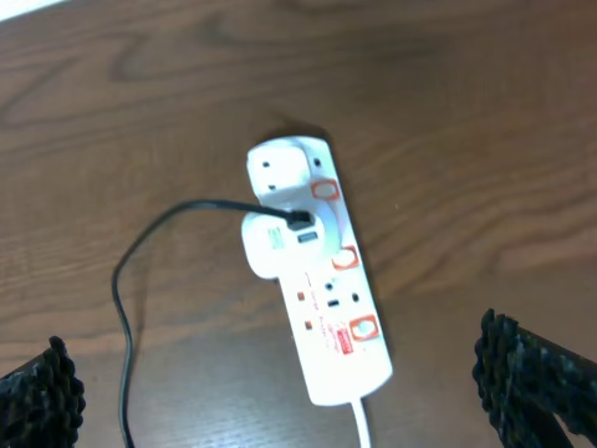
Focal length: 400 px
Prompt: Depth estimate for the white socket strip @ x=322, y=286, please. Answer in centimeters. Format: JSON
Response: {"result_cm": 31.2}

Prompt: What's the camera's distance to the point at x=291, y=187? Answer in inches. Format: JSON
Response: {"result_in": 12.6}

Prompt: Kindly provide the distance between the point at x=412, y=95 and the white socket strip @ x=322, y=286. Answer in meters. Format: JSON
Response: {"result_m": 0.182}

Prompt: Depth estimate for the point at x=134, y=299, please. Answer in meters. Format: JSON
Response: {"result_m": 0.344}

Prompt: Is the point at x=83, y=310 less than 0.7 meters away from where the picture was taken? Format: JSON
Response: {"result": true}

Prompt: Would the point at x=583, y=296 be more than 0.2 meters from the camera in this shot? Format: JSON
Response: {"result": true}

